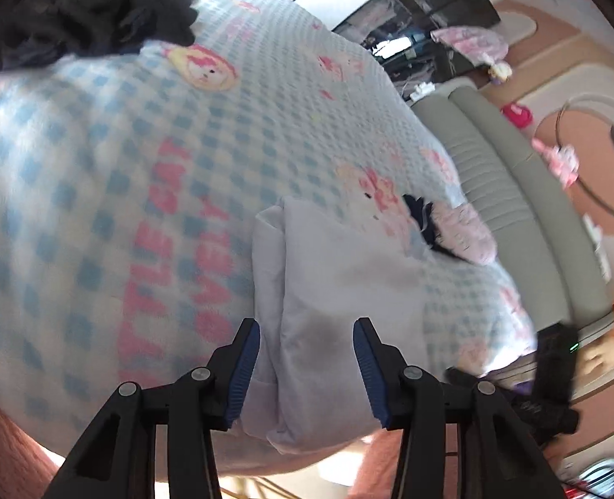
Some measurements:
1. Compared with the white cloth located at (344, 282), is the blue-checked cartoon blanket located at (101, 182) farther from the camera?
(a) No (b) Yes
(a)
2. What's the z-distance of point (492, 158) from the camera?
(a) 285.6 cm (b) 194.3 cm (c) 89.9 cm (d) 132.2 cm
(c)
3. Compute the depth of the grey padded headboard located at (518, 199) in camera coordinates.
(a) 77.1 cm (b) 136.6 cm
(a)
